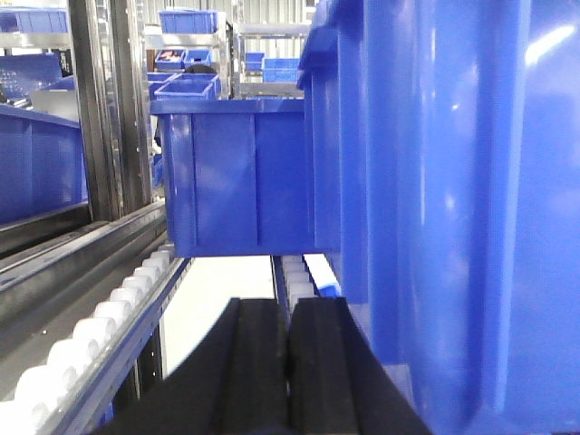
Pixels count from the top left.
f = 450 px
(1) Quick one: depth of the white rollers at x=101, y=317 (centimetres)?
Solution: The camera is 38.4 cm from the white rollers at x=101, y=317.
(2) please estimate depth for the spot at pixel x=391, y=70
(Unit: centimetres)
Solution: Looks like 18.0 cm.
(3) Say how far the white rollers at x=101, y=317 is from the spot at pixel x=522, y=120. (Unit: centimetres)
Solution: 35.6 cm
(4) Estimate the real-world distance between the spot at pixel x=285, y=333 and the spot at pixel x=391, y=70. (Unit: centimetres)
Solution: Around 12.3 cm.
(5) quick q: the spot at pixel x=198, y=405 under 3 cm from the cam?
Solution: Nope.
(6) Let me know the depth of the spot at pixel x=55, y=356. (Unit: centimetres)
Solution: 31.8 cm.
